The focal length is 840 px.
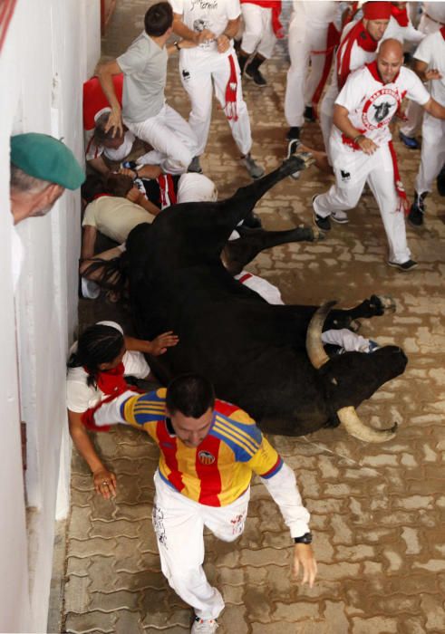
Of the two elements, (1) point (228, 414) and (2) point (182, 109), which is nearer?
(1) point (228, 414)

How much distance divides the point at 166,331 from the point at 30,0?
8.14 ft

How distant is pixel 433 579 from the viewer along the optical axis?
4453mm

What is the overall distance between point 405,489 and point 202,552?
156 centimetres

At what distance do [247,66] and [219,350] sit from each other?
5.47 metres

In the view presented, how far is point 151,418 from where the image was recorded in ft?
11.9

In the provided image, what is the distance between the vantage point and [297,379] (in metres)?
4.55

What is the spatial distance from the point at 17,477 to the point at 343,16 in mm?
7152

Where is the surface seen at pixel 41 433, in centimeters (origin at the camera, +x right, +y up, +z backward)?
(-74, -48, -341)

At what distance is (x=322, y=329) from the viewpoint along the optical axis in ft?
15.9

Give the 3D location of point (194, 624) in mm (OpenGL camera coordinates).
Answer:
(-136, -1489, -4043)

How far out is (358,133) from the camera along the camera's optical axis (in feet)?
19.9

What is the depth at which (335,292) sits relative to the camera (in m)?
6.31

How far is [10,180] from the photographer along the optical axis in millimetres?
2414

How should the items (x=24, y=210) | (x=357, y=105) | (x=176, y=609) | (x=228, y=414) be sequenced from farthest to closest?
(x=357, y=105)
(x=176, y=609)
(x=228, y=414)
(x=24, y=210)

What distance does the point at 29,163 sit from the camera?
94.4 inches

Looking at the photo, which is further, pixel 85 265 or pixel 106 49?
pixel 106 49

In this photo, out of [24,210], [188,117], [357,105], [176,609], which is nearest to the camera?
[24,210]

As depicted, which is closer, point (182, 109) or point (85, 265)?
point (85, 265)

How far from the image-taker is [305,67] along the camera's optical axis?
7793 millimetres

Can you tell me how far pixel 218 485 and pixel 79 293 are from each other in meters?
2.70

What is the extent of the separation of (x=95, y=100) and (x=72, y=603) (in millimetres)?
3779

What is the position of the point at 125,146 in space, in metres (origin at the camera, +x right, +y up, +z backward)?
(-0.79, 1.39, -6.82)
